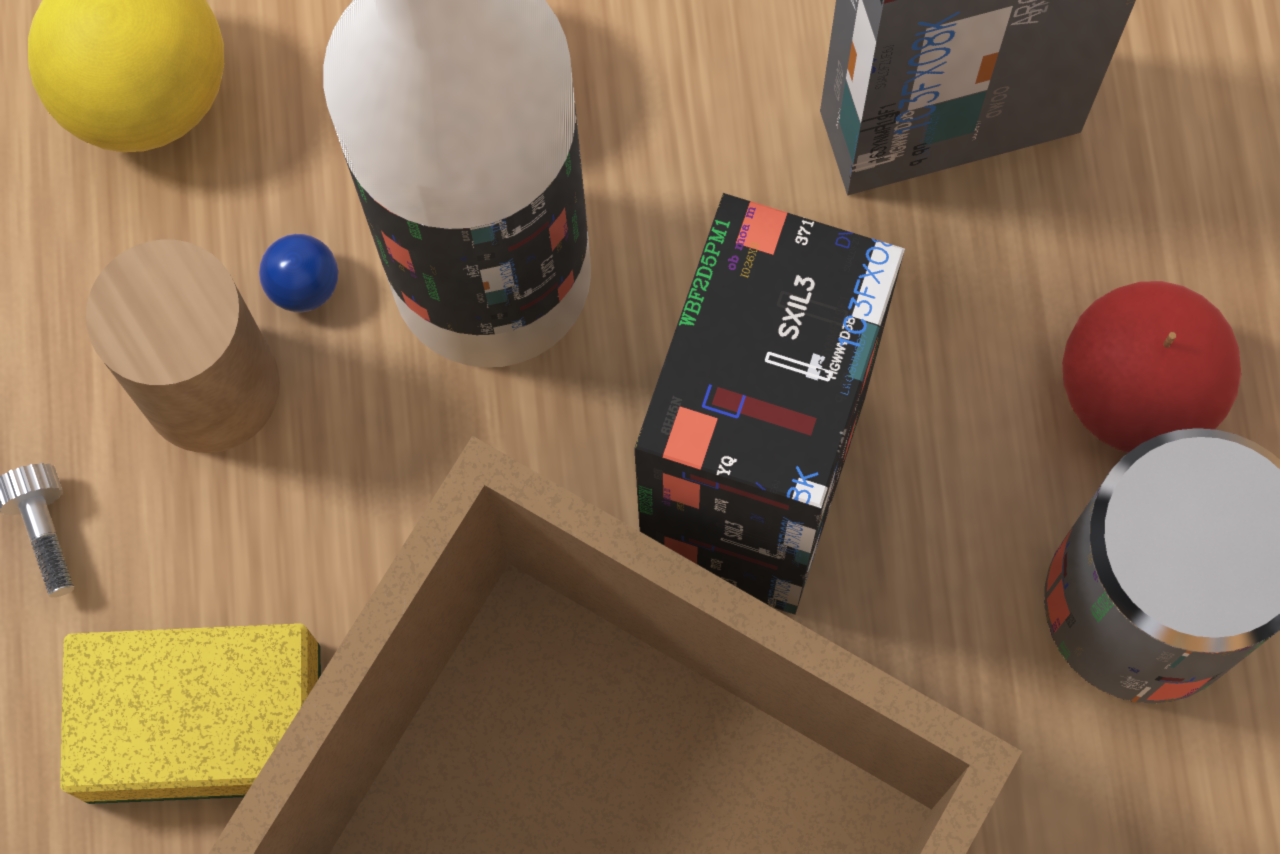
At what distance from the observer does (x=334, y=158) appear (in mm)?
939

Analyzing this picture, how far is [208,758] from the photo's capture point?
0.84 meters

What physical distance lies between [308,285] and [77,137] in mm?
104

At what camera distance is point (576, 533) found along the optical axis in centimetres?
77.4

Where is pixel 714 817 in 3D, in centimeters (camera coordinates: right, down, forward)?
(2.6, 13.9, 86.6)

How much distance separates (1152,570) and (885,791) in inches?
5.67

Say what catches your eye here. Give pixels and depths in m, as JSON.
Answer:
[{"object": "box", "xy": [762, 395], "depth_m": 0.738}, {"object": "bolt", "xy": [31, 504], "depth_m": 0.886}]

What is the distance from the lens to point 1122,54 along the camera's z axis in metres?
0.95

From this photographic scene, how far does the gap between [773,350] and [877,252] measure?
45 mm

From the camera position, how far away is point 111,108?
88.5cm

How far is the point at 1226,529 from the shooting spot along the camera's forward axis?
0.78 metres

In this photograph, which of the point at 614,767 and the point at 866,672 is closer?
the point at 866,672

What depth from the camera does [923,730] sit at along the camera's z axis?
0.76m

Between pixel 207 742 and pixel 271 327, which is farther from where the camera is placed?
pixel 271 327

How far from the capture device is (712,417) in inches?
28.99

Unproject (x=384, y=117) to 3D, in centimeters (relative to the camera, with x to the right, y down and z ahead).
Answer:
(-7.5, -9.1, 72.0)

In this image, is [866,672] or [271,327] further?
[271,327]

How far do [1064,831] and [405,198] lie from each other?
329 millimetres
